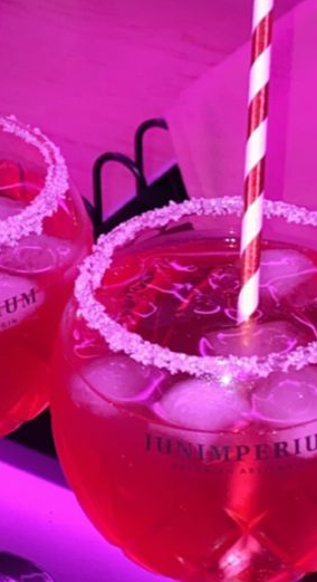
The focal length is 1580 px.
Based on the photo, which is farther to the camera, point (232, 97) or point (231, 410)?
point (232, 97)

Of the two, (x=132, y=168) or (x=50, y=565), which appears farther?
(x=132, y=168)

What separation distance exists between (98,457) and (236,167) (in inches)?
16.4

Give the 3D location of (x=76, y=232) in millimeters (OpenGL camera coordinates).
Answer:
(-39, 28, -746)

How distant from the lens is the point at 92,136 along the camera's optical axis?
2.24 m

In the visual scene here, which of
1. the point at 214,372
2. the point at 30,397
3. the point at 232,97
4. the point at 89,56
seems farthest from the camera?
the point at 89,56

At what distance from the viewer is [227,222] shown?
0.73 meters

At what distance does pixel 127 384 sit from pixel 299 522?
91 mm

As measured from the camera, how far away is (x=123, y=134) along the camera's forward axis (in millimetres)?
2250

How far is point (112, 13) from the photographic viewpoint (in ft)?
8.65

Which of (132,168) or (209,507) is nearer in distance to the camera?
(209,507)

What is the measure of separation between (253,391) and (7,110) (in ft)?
5.77

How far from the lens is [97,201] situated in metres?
1.26

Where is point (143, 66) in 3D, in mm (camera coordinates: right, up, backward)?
(-24, 350, -2457)

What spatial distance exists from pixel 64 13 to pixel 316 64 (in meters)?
1.59

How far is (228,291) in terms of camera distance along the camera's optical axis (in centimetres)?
71

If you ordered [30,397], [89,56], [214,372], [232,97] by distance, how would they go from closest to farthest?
1. [214,372]
2. [30,397]
3. [232,97]
4. [89,56]

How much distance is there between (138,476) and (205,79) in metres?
0.55

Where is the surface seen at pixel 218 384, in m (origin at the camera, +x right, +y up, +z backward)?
(0.02, -0.04, -0.61)

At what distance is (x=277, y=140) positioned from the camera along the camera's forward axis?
1049mm

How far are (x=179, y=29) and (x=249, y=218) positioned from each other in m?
1.98

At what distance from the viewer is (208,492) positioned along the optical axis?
0.62m

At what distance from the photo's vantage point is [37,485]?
0.93m
